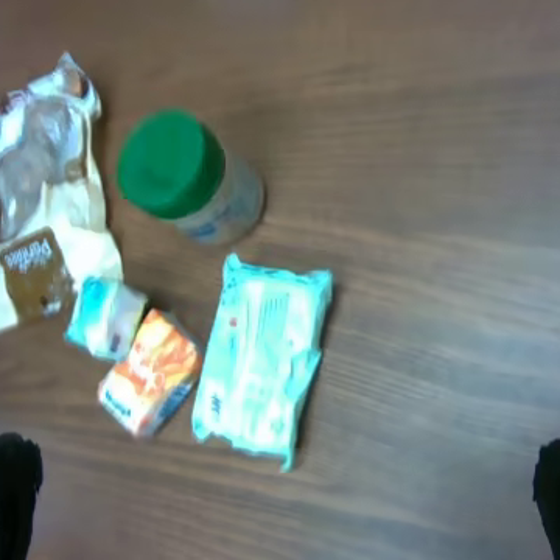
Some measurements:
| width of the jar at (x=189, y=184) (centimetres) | 5.8 |
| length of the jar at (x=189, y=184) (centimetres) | 9.7 |
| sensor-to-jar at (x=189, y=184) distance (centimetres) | 29.5 |
